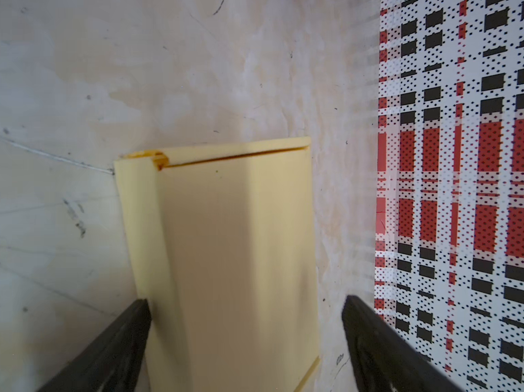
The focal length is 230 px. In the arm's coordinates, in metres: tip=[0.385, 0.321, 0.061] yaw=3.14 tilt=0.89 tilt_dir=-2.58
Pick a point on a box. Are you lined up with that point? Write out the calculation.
Box: at (231, 249)
Where the gripper would land if lowered straight down: (177, 277)
Error right in the image ~ 0.001 m
Error up in the image ~ 0.024 m
Image right, in the arm's axes = (cos(yaw), sin(yaw)) = (cos(3.14), sin(3.14)) = (-1.000, 0.002)
Image up, in the arm's axes = (-sin(yaw), cos(yaw)) = (-0.002, -1.000)
Move = error right * image right + error up * image up = 0.001 * (-1.000, 0.002) + 0.024 * (-0.002, -1.000) = (-0.001, -0.024) m
Goal = tip + move = (0.385, 0.321) + (-0.001, -0.024) = (0.384, 0.297) m
Distance to move = sqrt((-0.001)**2 + (-0.024)**2) = 0.024 m
Lined up (within 0.02 m)? 0.024 >= 0.02, so no
